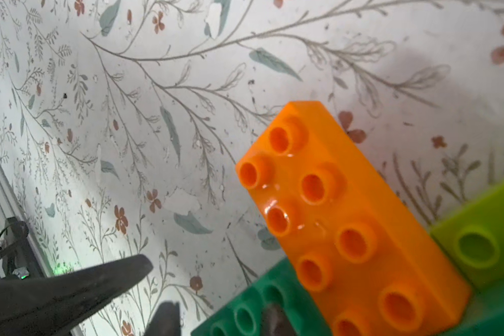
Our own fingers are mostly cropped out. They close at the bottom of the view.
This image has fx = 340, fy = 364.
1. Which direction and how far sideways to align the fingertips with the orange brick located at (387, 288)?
38 mm right
